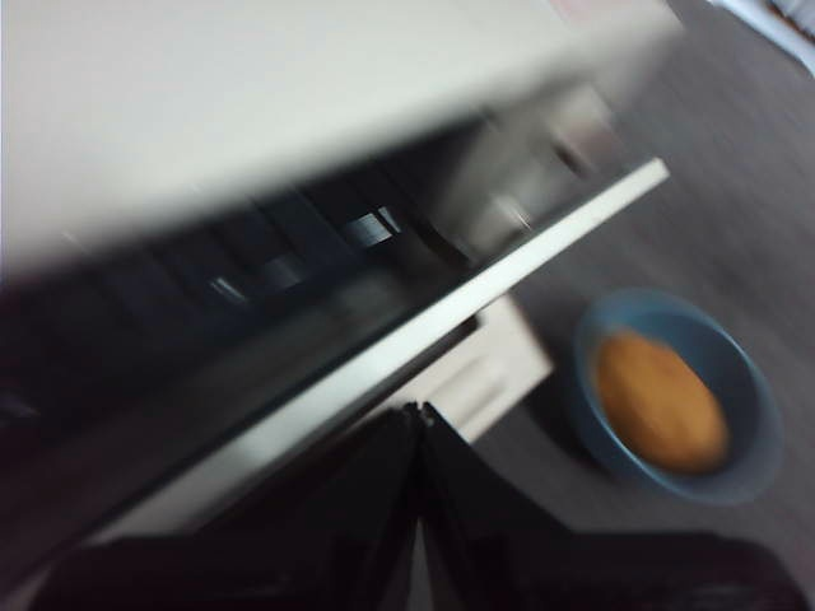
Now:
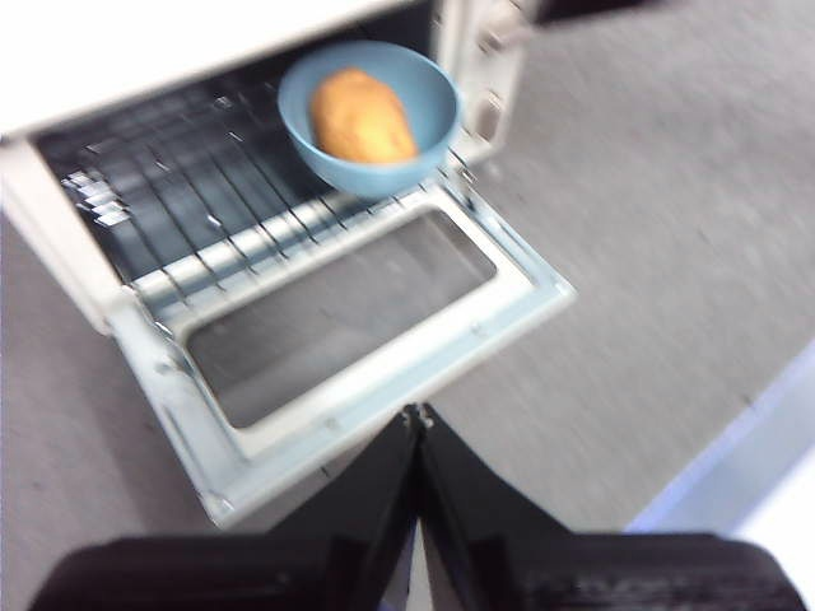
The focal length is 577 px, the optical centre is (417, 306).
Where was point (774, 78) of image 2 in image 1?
[785, 165]
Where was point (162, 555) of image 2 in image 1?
on the gripper
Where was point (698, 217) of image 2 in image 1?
hidden
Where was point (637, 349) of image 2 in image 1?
hidden
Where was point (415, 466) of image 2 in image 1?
on the gripper
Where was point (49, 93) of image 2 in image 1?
out of view
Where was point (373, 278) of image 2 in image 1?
hidden
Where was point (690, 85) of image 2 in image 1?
[704, 170]
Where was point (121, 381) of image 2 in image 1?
out of view
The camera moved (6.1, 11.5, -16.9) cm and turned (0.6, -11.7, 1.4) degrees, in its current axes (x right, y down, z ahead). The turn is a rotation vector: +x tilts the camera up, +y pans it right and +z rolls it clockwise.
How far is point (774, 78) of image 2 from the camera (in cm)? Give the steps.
In image 1: (785, 165)
Lens distortion: small
With the camera's turn undone = (785, 165) rotated by (-0.6, 11.7, -1.4) degrees = (973, 135)
Parallax in x = 973 - 774 = 199 px
Pixels from centre = 973 - 417 = 556 px
Depth = (focal length * move right - pixels from centre * move ahead) / parallax = (577 * 6.1 - 556 * (-16.9)) / 199 = (3519.7 - (-9396.4)) / 199 = 12916.1 / 199 = 64.9 cm
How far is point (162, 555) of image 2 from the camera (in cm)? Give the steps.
In image 1: it moves with the camera, so can't triangulate
Estimated depth: about 5.5 cm
